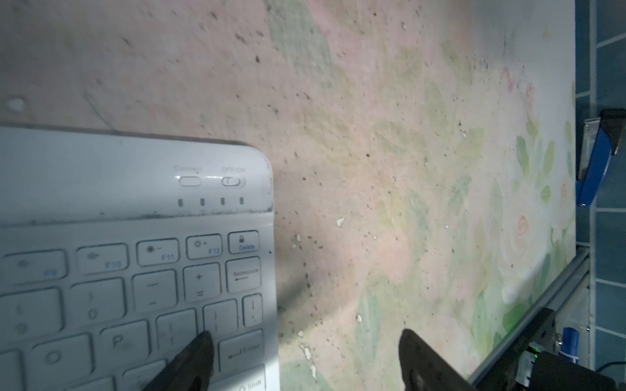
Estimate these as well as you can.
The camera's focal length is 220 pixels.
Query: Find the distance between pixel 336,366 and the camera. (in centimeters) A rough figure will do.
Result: Depth: 13 cm.
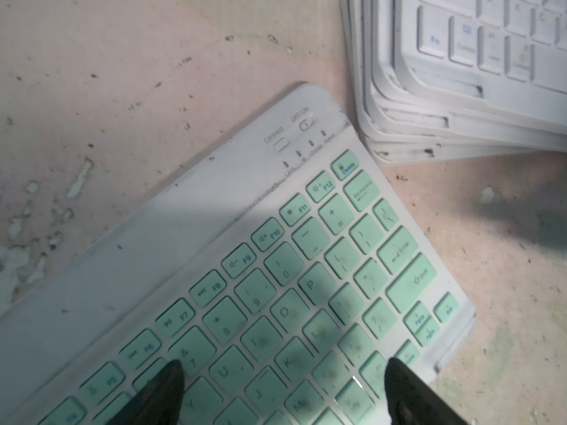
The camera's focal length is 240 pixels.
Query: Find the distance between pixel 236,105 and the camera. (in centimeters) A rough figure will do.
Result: Depth: 11 cm.
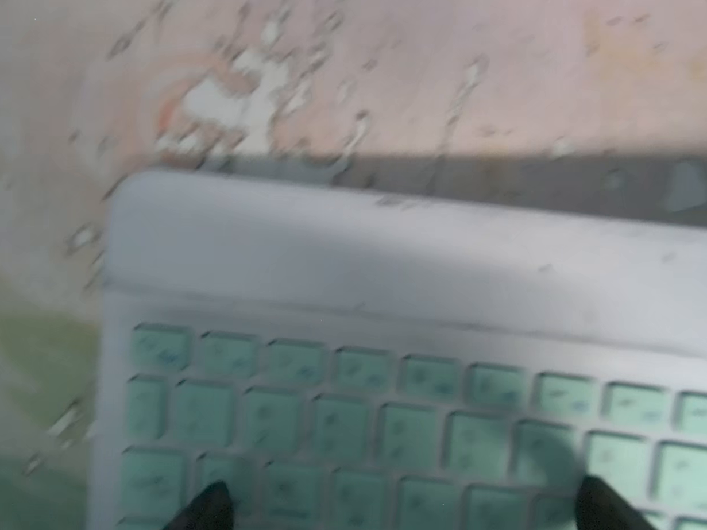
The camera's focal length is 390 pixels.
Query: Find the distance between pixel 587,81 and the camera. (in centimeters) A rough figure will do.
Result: Depth: 11 cm.
